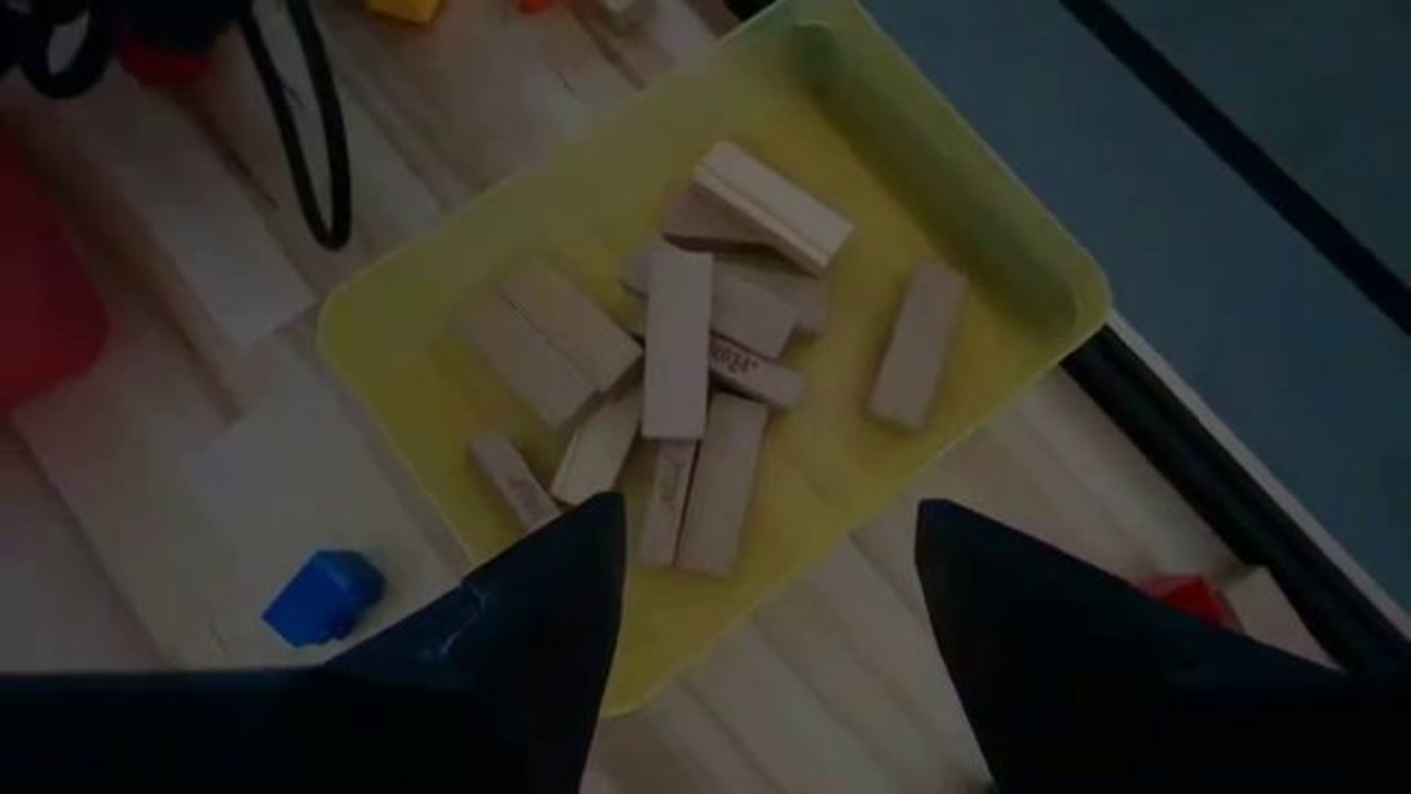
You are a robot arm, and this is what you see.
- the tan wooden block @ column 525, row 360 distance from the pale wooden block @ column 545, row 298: 1.2 inches.
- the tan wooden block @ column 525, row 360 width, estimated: 0.9 inches.
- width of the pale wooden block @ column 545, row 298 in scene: 0.9 inches.
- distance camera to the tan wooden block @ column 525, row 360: 11.9 inches.
